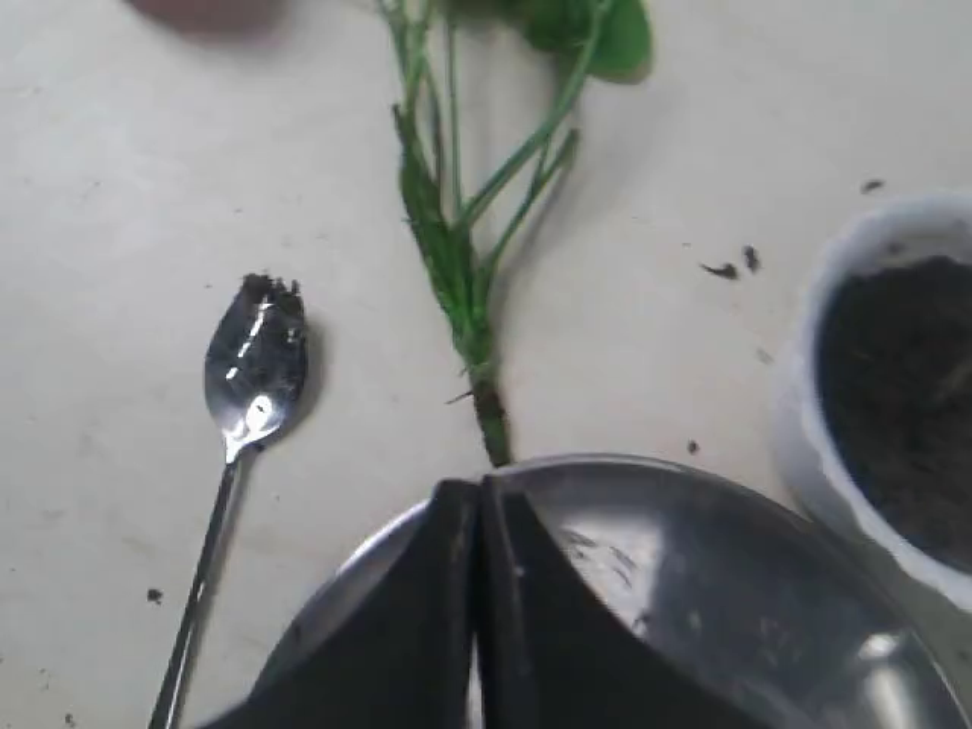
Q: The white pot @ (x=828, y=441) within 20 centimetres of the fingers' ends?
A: yes
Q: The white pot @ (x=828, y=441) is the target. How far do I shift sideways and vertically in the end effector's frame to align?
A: right 10.0 centimetres, then down 3.3 centimetres
